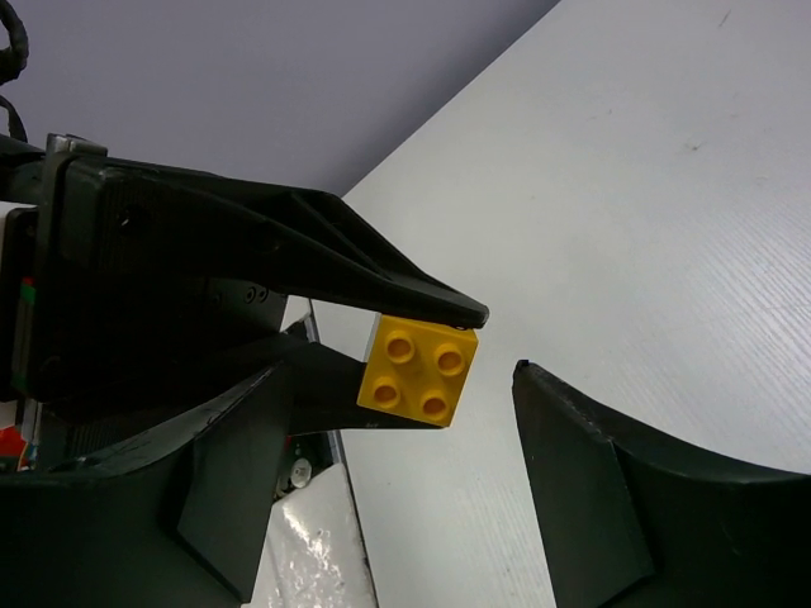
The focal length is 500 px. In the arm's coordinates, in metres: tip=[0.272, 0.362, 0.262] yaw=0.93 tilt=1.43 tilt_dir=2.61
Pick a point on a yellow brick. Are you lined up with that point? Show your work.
Yellow brick: pixel (418, 366)
Where the gripper would land, going straight down: (634, 496)
Error right in the picture ≈ 0.002 m
Error up in the picture ≈ 0.004 m
Picture right, in the arm's axes = (cos(yaw), sin(yaw)) = (cos(0.93), sin(0.93)) = (0.598, 0.802)
Picture up, in the arm's axes = (-sin(yaw), cos(yaw)) = (-0.802, 0.598)
Move = error right × picture right + error up × picture up = 0.002 × (0.598, 0.802) + 0.004 × (-0.802, 0.598) = (-0.002, 0.004) m
New position = tip + move = (0.272, 0.362) + (-0.002, 0.004) = (0.270, 0.366) m
Distance to move = √((-0.002)² + 0.004²) = 0.004 m
Lined up (within 0.02 m)? 0.004 < 0.02, so yes
